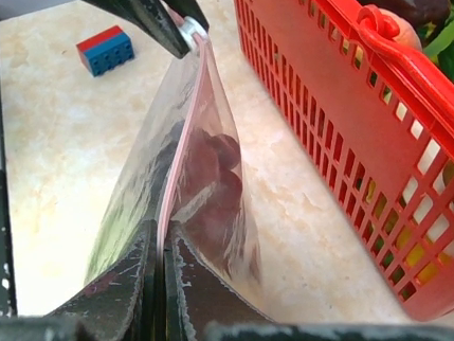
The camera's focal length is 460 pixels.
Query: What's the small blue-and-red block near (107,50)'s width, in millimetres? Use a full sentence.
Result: Measured across, the small blue-and-red block near (107,50) comes to 48 mm.
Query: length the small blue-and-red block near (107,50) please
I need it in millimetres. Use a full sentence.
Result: Measured along its longest side, the small blue-and-red block near (107,50) is about 69 mm.
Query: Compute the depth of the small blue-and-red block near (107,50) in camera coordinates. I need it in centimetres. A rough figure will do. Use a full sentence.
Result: The distance from the camera to the small blue-and-red block near (107,50) is 59 cm.
